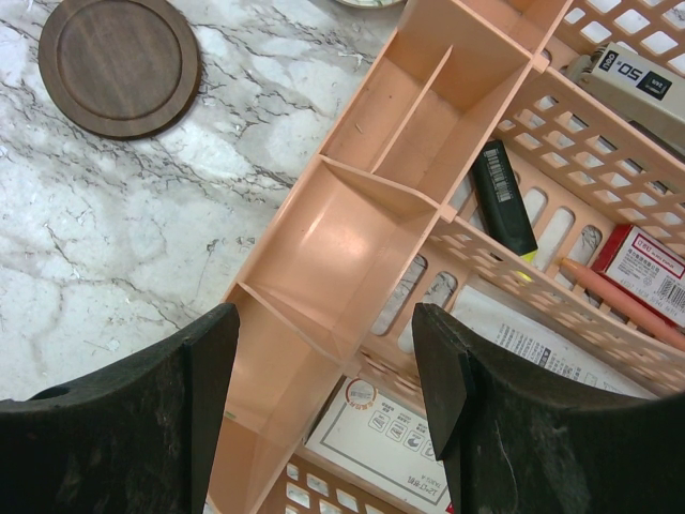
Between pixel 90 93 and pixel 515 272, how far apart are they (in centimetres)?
25.6

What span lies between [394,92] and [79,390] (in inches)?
9.24

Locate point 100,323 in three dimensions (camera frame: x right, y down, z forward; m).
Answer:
(-0.147, 0.039, 0.252)

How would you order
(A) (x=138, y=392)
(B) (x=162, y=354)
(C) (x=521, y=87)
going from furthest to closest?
(C) (x=521, y=87)
(B) (x=162, y=354)
(A) (x=138, y=392)

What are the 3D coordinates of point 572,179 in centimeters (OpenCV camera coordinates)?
(14.3, -5.0, 26.3)

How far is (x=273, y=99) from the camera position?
26.0 cm

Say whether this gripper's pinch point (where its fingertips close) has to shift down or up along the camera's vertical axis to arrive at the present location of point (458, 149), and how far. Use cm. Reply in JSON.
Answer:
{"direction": "up", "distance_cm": 7.5}

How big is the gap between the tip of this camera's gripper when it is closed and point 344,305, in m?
0.096

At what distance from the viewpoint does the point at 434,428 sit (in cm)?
12.0

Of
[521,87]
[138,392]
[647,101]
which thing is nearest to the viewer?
[138,392]

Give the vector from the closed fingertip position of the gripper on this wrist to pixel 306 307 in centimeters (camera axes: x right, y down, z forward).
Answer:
(-1.5, 1.0, 9.2)

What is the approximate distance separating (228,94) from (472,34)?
14.5 centimetres

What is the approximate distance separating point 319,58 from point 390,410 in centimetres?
21.5

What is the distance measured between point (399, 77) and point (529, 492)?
0.793ft

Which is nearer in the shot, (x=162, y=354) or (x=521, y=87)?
(x=162, y=354)

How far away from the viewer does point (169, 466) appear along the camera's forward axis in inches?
3.46

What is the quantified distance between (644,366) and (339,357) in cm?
18.3

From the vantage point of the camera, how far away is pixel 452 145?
237 mm

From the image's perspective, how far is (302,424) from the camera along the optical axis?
0.622 feet

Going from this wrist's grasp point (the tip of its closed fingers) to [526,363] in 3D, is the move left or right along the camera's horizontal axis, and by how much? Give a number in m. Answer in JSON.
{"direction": "right", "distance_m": 0.046}

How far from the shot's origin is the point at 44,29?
0.239 meters

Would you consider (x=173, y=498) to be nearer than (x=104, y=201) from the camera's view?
Yes

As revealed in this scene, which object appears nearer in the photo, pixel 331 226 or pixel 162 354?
pixel 162 354

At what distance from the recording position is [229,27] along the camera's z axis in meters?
0.255

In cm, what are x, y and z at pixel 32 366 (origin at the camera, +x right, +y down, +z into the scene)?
(-18.6, 6.4, 24.8)

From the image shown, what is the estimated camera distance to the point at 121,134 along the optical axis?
0.244 meters

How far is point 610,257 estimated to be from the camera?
0.269 metres
